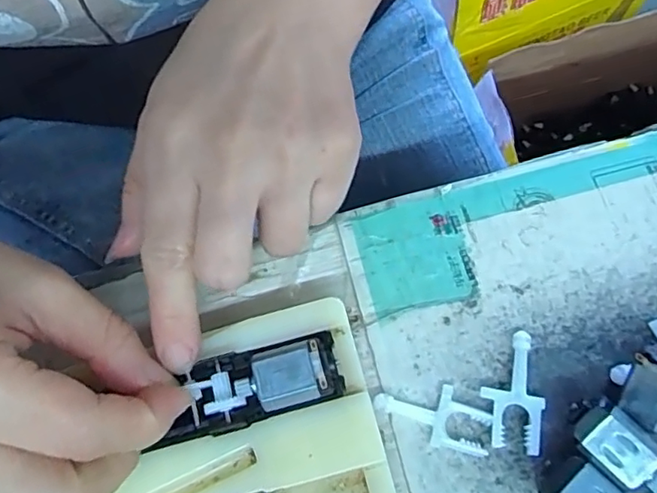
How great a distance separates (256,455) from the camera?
0.183 metres

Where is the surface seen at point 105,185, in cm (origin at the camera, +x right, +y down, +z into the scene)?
(-11.2, -3.1, 28.2)

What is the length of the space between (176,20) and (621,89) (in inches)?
25.81

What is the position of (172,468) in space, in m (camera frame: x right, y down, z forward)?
(-0.051, 0.073, 0.185)

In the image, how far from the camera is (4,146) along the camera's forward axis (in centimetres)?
28.5

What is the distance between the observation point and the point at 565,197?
22.2 cm

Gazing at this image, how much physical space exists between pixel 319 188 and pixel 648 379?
4.85 inches

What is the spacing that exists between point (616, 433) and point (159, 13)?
0.728 feet

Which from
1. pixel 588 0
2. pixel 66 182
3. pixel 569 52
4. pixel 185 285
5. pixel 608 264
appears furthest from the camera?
pixel 588 0

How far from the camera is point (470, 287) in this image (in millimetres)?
215

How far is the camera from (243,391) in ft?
0.617

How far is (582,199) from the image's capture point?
0.223 meters

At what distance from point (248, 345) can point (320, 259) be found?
0.156 feet

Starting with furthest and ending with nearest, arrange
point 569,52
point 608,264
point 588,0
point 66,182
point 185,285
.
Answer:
point 588,0, point 569,52, point 66,182, point 608,264, point 185,285

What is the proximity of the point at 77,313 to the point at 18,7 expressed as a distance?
0.104 metres

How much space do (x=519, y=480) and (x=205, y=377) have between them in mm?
113

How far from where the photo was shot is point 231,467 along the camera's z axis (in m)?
0.184

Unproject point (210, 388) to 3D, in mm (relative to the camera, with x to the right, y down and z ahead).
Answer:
(-40, 48, 190)

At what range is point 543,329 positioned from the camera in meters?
0.209

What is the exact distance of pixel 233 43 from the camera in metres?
0.183

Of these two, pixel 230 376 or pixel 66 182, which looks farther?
pixel 66 182

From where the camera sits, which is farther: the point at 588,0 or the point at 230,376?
the point at 588,0
